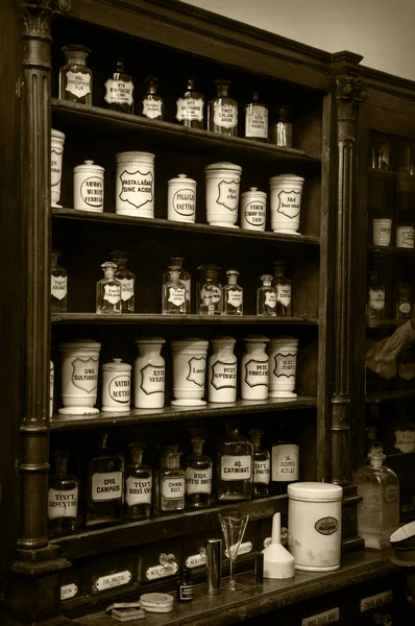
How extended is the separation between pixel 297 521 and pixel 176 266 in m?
0.87

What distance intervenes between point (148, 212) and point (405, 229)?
3.87 feet

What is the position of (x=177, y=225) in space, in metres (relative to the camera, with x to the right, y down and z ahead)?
(-0.08, -0.25, 2.58)

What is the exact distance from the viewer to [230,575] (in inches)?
103

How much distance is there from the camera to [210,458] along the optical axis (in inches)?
111

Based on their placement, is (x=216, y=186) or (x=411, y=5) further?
(x=411, y=5)

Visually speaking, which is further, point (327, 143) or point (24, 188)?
point (327, 143)

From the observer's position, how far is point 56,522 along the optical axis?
239cm

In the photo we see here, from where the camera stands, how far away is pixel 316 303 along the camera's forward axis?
9.97 feet

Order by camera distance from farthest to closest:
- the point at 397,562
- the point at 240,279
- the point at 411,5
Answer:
the point at 411,5 → the point at 240,279 → the point at 397,562

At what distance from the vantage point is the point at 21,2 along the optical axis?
2.16 m

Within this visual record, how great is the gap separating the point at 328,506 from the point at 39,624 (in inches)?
39.7

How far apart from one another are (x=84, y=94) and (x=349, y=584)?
161 cm

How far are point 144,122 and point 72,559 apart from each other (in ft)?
3.85

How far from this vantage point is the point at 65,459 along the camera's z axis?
243 cm

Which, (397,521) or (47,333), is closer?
(47,333)

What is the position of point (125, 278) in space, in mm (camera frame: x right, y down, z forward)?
(-230, -98, 2568)

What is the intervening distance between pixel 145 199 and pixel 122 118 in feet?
0.81

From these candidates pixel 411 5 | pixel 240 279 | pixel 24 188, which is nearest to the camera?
pixel 24 188

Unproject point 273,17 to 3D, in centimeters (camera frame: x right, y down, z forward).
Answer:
(24, -105, 327)

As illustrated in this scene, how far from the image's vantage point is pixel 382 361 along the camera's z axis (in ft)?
10.7

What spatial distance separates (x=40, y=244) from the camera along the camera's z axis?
2.19 meters

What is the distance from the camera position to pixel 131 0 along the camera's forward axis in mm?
2395
